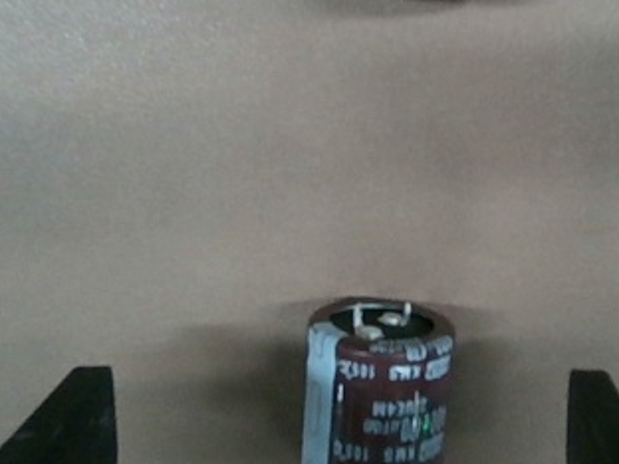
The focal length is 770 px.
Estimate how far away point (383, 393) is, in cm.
14.2
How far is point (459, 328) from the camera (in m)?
0.17
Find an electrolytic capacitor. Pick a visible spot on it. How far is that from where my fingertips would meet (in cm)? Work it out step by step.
Where the fingertips would meet: pixel (340, 412), depth ≈ 16.4 cm
Electrolytic capacitor: pixel (377, 461), depth ≈ 14.4 cm
Ahead = object depth − fingertip depth = 14.4 − 16.4 = -2.0 cm
Right of the fingertips ≈ 0.8 cm
Down from the fingertips ≈ 0.1 cm
Straight-line distance = √(ahead² + right² + down²) = √((-2.0)² + 0.8² + 0.1²) = 2.2 cm
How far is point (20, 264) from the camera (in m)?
0.17
